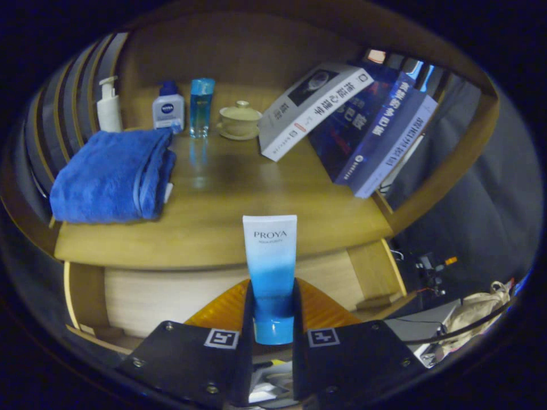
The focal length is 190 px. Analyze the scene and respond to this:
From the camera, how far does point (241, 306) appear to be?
0.10 m

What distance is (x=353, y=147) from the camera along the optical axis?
270 millimetres

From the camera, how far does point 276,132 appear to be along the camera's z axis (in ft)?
0.97

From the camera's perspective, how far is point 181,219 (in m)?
0.21

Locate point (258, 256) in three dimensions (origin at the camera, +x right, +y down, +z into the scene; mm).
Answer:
(-10, 38, 117)

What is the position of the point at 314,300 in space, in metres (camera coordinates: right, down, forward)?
(0.027, 0.072, 0.106)

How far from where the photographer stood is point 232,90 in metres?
0.32

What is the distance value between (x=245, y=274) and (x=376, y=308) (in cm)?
23.8

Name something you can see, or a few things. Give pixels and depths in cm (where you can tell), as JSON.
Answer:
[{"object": "saucer", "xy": [239, 138], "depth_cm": 33.2}, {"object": "wooden countertop", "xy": [225, 222], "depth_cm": 21.9}, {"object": "clear blue bottle", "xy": [201, 105]}, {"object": "white pump bottle", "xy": [108, 105]}, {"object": "small white-and-blue bottle", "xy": [168, 108], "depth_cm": 26.0}]

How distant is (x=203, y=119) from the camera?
11.80 inches

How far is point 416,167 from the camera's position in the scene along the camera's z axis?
2.585 feet

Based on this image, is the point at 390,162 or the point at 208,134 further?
the point at 208,134

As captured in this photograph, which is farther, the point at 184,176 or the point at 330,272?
the point at 330,272

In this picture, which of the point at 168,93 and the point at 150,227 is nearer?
the point at 150,227

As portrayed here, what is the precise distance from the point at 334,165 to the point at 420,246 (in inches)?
34.93

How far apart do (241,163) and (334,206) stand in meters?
0.17

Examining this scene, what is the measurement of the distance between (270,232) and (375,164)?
0.812 ft

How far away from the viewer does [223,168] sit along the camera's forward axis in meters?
0.28
